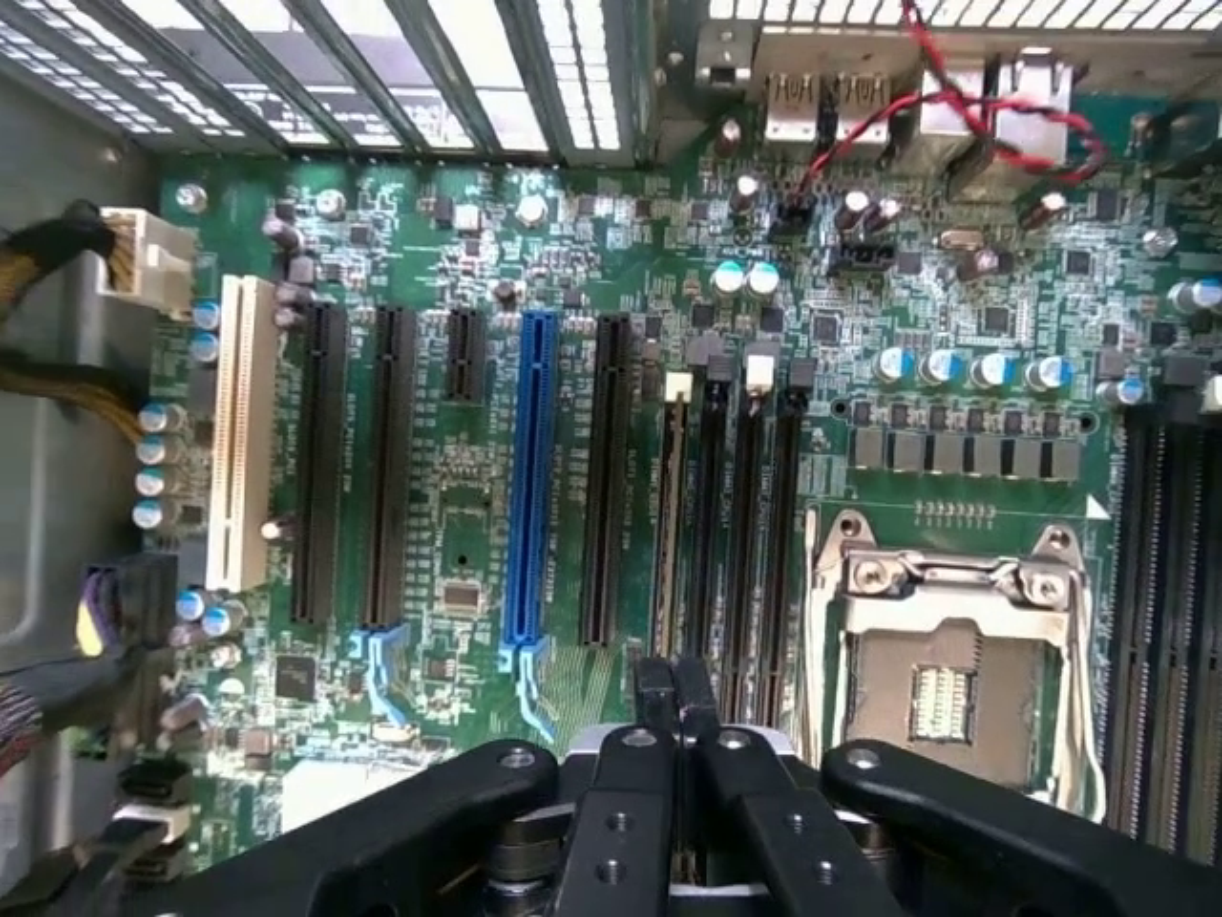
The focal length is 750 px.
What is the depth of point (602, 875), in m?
0.075
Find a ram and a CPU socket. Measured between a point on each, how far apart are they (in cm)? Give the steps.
Ram: pixel (674, 518), depth: about 20.6 cm
CPU socket: pixel (948, 671), depth: about 20.2 cm
Difference in the image plane: about 8.5 cm
Depth difference = 20.6 - 20.2 = 0.4 cm
Straight-line distance = sqrt(difference in the image plane^2 + depth difference^2) = sqrt(8.5^2 + 0.4^2) = 8.5 cm
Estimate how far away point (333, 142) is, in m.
0.206
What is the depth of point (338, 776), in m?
0.210
